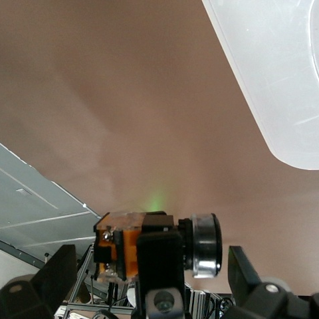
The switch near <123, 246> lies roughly 2.9 cm from the fingertips.
